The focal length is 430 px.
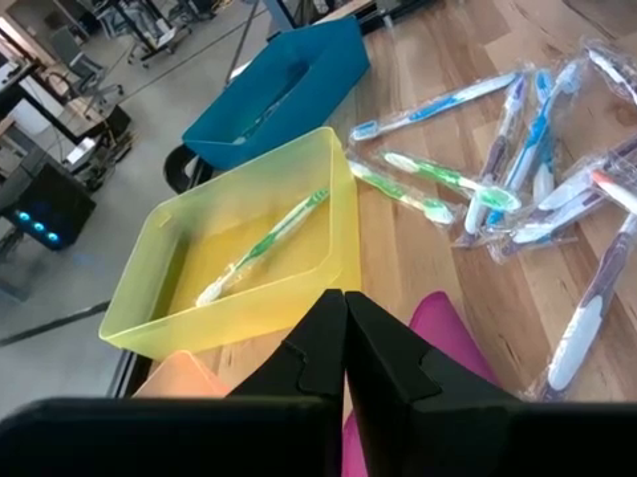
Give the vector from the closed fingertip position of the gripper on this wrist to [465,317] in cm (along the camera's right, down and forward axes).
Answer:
(9.6, 3.6, 19.6)

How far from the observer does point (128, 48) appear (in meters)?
5.95

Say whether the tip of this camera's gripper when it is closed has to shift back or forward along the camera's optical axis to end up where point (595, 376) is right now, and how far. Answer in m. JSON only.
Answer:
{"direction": "forward", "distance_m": 0.130}

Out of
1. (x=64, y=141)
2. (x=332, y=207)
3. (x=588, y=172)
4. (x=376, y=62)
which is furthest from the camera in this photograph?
(x=64, y=141)

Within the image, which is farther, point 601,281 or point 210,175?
point 210,175

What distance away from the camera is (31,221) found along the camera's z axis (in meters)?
3.18

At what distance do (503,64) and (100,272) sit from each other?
293.1 centimetres

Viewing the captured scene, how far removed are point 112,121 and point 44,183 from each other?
1.55m

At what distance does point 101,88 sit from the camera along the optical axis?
18.198 feet

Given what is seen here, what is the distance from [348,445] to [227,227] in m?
0.35

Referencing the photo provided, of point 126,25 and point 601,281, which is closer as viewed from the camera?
point 601,281

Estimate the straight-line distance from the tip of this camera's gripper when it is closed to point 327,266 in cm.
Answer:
21.5

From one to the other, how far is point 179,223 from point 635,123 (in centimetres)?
47.7

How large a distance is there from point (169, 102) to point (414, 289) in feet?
15.80

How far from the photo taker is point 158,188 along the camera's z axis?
325.1 centimetres

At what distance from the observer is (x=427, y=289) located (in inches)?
13.27

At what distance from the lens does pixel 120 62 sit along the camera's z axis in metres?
5.87

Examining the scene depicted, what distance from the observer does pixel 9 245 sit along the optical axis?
3448 mm

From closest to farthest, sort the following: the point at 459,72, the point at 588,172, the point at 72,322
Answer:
the point at 588,172
the point at 459,72
the point at 72,322

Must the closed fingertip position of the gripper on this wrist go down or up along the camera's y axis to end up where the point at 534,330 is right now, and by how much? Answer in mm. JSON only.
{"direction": "down", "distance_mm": 39}

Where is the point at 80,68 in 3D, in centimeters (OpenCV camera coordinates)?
(-298.4, -213.5, 528.0)

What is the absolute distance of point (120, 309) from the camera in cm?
44.1

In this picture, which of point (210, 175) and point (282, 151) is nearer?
point (282, 151)

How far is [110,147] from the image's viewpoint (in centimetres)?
432.3

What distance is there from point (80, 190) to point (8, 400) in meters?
1.78

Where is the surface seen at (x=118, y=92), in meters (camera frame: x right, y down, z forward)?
(-2.603, -1.909, 5.516)

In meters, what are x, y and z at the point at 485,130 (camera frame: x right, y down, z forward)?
(0.163, -0.106, 0.423)
